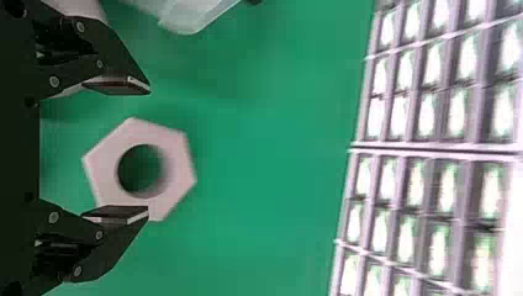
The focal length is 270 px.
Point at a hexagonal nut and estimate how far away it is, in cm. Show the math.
Location: (137, 132)
Endpoints: (88, 153), (194, 183)
Size in the image = √((194 − 88)² + (183 − 153)²) = 110 px
Real size ≈ 9.3 cm
Depth = focal length × real size ÷ size in the image = 270 × 9.3 ÷ 110 = 22.8 cm
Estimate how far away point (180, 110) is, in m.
0.302
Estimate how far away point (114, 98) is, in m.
0.264
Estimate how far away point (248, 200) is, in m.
0.359
